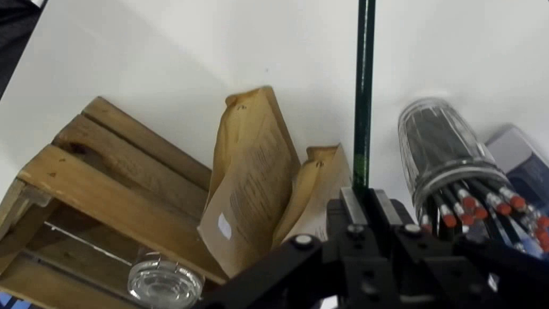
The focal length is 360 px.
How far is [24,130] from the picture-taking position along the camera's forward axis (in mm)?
476

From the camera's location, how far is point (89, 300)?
490mm

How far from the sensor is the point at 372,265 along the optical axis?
0.098 meters

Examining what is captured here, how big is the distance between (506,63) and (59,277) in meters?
0.586

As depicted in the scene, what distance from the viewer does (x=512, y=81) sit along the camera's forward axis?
36.9cm

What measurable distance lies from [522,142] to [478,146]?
4.24 inches

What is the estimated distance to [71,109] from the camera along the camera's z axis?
44.9 cm

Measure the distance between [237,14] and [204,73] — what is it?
0.074 metres

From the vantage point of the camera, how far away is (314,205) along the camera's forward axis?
0.368 metres

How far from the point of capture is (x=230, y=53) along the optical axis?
38.6 centimetres

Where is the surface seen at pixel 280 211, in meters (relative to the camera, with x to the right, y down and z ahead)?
(0.007, 0.060, 0.380)

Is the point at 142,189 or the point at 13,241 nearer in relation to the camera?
the point at 142,189

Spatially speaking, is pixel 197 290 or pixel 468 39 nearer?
pixel 468 39

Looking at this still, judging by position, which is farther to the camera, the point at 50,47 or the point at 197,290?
the point at 197,290

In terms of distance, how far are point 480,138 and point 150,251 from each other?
1.404ft

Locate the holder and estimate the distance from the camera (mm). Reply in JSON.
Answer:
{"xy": [432, 136], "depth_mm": 332}

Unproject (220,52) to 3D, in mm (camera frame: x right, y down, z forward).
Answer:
(-56, -106, 387)

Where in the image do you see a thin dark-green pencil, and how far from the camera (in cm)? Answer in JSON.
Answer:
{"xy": [364, 83], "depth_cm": 16.5}

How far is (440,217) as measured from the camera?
0.262m
